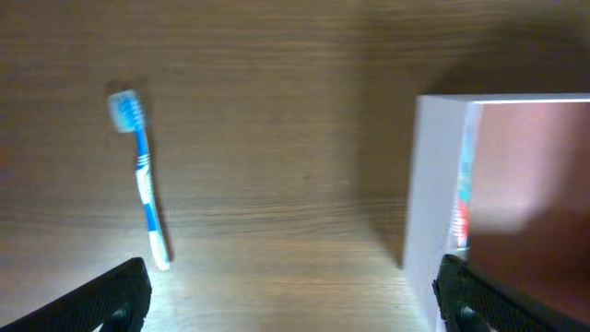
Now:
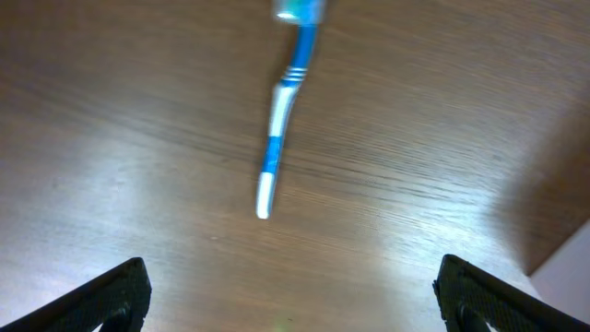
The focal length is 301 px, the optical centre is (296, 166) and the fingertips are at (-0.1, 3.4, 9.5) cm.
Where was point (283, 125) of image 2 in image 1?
[150, 194]
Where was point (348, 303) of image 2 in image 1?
out of view
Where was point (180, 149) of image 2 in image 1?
[96, 231]
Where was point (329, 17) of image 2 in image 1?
[153, 120]
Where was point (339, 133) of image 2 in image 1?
[192, 190]
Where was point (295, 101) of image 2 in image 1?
[150, 177]
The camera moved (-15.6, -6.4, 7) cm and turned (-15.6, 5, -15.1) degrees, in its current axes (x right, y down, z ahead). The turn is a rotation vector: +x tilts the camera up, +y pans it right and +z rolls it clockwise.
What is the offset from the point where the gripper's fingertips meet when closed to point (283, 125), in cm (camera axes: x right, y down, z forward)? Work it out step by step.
Match in image 1: (150, 194)
Lens distortion: small
Corrected for the turn = (150, 194) rotated by (15.6, -5, 15.1) degrees = (120, 65)
Shift in x = 120 - 283 = -163 px
Pixels from centre = 120 - 296 = -176 px
Depth = (focal length · move right - pixels from centre · move ahead) / shift = (301 · (-15.6) - (-176) · 7) / (-163) = (-4695.6 - (-1232)) / (-163) = -3463.6 / (-163) = 21.2 cm
Right of the camera = (x - centre x) · depth / focal length = (283 - 296) · 21.2 / 301 = -0.9 cm
Down from the camera = (y - centre y) · depth / focal length = (125 - 166) · 21.2 / 301 = -2.9 cm
Offset = (right, down, depth) - fingertips = (-0.9, -2.9, 21.2) - (-0.1, 3.4, 9.5) = (-0.8, -6.3, 11.7) cm
Between the fingers? no
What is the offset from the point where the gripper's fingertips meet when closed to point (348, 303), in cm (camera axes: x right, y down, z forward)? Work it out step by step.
Match in image 1: out of view, so can't triangulate
Estimated depth ≈ 32.2 cm
Right of the camera = (x - centre x) · depth / focal length = (348 - 296) · 32.2 / 301 = 5.6 cm
Down from the camera = (y - centre y) · depth / focal length = (303 - 166) · 32.2 / 301 = 14.7 cm
Offset = (right, down, depth) - fingertips = (5.6, 14.7, 32.2) - (-0.1, 3.4, 9.5) = (5.7, 11.3, 22.7) cm
Between the fingers? no
